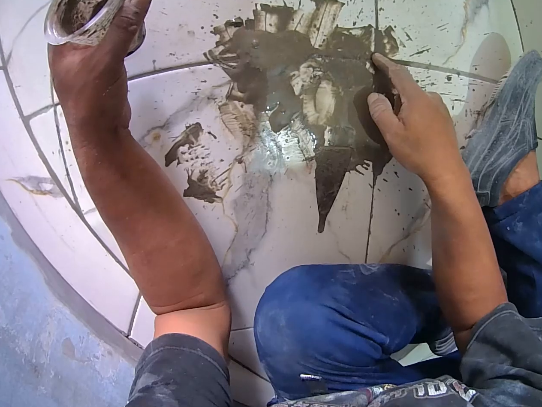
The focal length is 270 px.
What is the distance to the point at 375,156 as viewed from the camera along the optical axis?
1.054 ft

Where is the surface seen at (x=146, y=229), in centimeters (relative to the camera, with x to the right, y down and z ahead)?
(-11.1, 2.3, 21.6)

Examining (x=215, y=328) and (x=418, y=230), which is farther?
(x=418, y=230)

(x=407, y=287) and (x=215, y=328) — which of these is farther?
(x=407, y=287)

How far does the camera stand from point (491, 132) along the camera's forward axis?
0.255m

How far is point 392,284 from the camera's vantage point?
0.338 metres

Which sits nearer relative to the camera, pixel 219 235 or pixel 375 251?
pixel 219 235

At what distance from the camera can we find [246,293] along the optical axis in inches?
15.17

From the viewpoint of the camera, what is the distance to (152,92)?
25.0 centimetres

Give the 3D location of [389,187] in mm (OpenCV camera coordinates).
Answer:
(165, -22, 344)

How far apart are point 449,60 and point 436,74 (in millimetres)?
36

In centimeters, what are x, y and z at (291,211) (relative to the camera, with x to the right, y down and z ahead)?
(2.6, 1.0, 33.7)

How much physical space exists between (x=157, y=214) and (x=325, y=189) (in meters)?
0.203

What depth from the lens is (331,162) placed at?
1.037 ft

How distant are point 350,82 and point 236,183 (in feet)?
0.587

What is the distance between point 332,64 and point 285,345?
0.314 meters

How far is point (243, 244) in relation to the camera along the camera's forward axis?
0.347 m

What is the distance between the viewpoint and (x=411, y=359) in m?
0.631

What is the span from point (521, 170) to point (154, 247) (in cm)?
45.4

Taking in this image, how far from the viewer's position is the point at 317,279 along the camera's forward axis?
0.281m

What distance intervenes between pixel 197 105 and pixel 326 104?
144 mm
